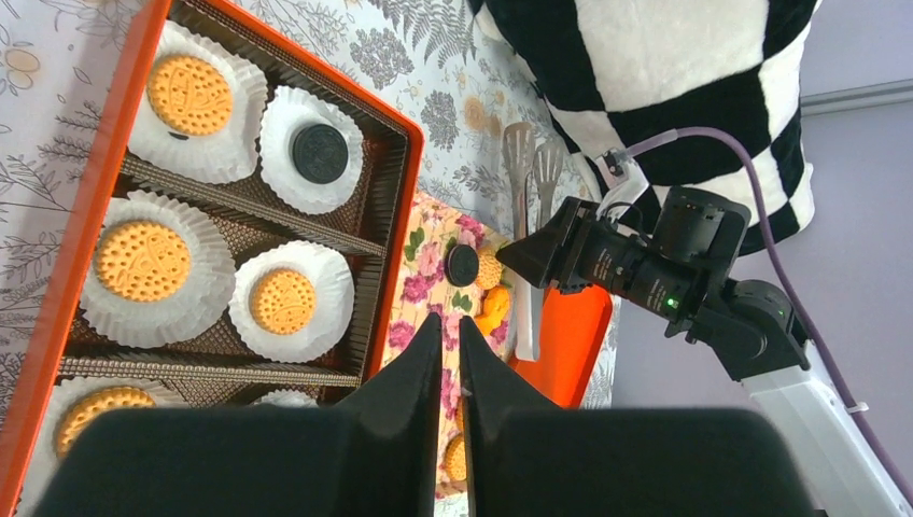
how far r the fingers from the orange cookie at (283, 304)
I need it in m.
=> Around 0.229 m
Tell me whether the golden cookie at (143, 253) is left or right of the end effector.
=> Left
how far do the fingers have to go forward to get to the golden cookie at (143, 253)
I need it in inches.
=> Around 3.8 in
